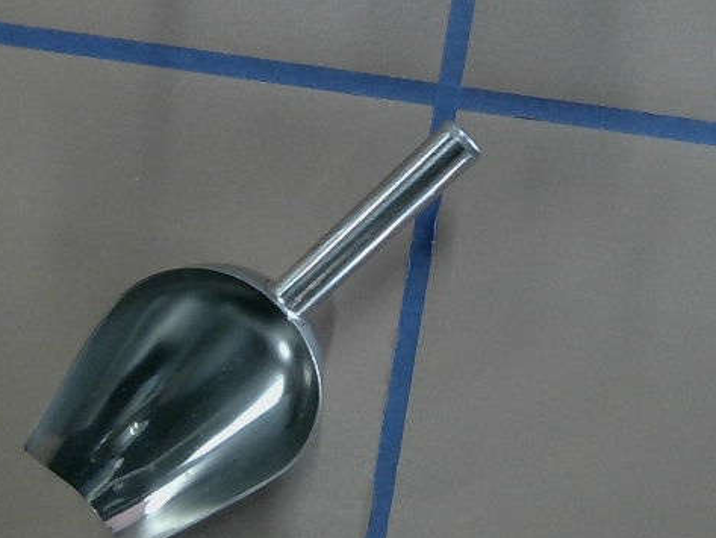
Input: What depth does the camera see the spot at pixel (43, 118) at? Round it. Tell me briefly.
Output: 32cm.
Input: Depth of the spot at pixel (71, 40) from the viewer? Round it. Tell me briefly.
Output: Looks like 31cm.
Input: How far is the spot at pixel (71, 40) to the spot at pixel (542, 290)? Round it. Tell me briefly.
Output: Around 24cm, point to point.
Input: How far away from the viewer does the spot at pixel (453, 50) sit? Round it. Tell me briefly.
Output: That's 31cm.
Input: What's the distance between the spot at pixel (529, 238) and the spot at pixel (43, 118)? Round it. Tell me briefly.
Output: Approximately 23cm.
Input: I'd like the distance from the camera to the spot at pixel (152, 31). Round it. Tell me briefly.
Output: Depth: 31cm.
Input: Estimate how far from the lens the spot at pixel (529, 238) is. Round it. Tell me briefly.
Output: Roughly 31cm.
